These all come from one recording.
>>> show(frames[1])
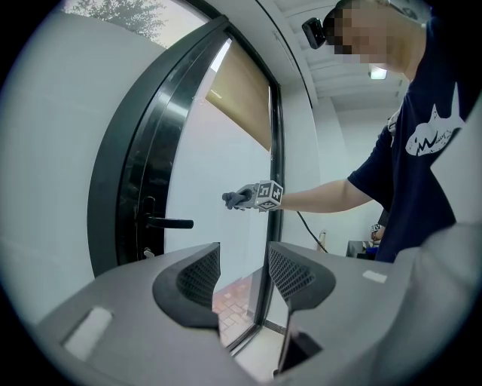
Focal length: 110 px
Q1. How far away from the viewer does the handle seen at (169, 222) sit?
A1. 24.4 centimetres

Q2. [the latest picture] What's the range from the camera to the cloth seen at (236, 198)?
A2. 43.4 centimetres

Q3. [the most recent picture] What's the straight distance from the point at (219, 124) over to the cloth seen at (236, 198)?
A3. 32.2 centimetres

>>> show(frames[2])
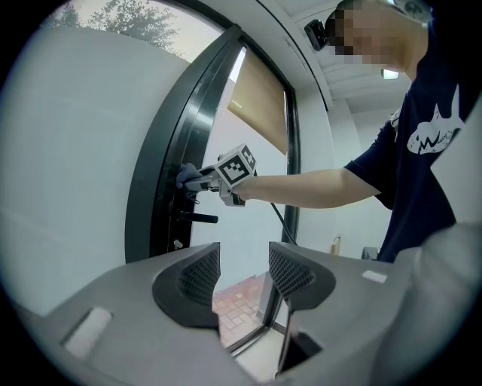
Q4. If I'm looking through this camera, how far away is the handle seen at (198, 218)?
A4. 30.5 centimetres

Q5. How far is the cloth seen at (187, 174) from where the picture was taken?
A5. 27.9 centimetres

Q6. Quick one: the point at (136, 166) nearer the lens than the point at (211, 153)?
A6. yep

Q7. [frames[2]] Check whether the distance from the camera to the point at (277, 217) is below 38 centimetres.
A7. nope

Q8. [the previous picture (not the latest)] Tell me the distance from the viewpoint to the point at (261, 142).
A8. 68.9 centimetres

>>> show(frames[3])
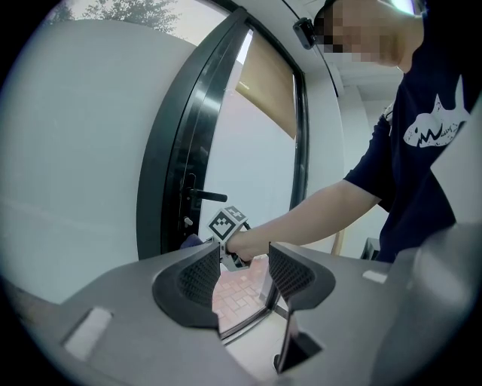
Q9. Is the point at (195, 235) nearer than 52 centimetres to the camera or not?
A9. yep

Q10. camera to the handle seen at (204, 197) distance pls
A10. 31.8 centimetres

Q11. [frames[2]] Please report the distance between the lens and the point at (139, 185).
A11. 21.1 centimetres

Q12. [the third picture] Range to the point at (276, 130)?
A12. 60.4 centimetres

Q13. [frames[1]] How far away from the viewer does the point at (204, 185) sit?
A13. 39.8 centimetres

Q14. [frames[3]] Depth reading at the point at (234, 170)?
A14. 45.6 centimetres

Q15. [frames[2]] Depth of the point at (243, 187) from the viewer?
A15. 28.4 centimetres

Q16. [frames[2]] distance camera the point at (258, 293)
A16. 62.1 centimetres

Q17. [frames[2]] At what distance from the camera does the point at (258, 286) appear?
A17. 61.1 centimetres

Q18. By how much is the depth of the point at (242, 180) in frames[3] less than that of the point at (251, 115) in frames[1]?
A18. 11.0 centimetres

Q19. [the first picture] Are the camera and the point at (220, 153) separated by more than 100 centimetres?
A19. nope

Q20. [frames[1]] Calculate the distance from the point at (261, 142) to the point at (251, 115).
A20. 18.1 centimetres

